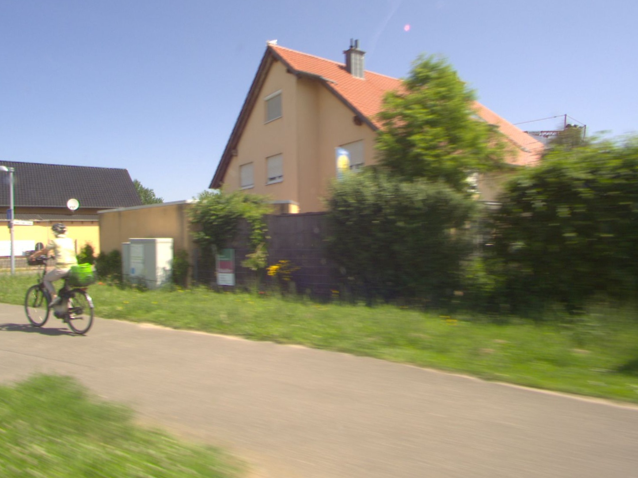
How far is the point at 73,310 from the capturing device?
6.68 m

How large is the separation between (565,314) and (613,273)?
168cm

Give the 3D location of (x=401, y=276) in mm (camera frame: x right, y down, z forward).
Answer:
(1753, 769, 9530)

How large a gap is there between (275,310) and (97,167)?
38.7m

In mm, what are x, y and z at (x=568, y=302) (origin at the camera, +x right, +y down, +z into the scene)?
(4429, 1095, 8193)

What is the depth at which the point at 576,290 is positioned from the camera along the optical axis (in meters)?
7.91

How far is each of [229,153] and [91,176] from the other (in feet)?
76.2

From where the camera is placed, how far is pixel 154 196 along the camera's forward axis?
7353cm

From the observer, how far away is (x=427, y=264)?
920cm

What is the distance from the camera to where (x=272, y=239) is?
1145 cm

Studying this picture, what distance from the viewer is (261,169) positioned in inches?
807

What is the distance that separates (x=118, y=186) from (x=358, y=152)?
97.9 ft

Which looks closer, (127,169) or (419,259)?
(419,259)

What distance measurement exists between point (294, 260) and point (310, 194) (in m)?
7.80

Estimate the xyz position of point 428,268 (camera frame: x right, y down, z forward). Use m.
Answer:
(2.21, 0.59, 9.12)

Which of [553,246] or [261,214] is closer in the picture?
[553,246]

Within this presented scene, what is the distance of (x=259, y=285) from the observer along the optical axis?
11.6 m

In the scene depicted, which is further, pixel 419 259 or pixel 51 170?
pixel 51 170

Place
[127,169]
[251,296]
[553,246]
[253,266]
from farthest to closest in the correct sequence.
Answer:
[127,169] → [253,266] → [251,296] → [553,246]

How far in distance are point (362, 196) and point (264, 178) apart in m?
11.3

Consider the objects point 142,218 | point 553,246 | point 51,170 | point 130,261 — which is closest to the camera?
point 553,246

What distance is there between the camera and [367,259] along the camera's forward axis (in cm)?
989

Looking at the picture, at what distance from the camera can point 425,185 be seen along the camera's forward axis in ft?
32.3
